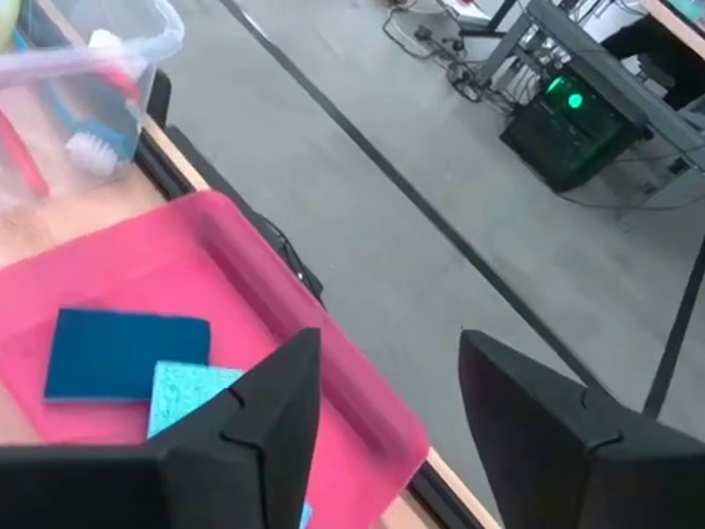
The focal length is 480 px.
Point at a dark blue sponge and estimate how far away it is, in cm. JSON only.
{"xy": [127, 353], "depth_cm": 33.0}
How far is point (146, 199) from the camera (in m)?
0.421
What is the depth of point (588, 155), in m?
2.410
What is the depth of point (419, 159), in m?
2.213
